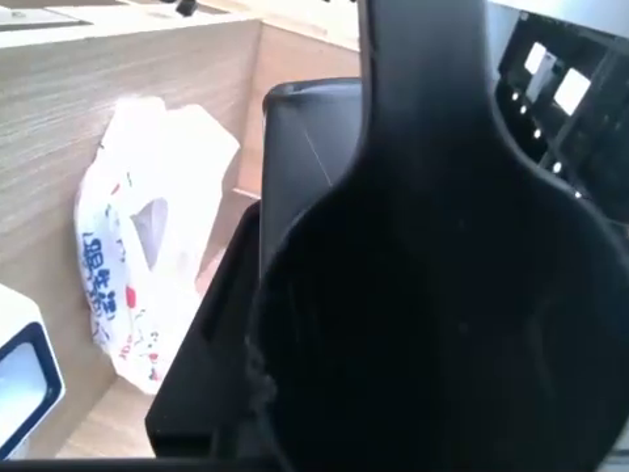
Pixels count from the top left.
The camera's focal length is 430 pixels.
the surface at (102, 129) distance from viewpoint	40 centimeters
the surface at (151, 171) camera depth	40 centimeters
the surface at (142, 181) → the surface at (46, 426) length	28 centimeters
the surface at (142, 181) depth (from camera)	40 centimeters
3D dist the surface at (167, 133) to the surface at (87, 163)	8 centimeters
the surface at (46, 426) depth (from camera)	44 centimeters
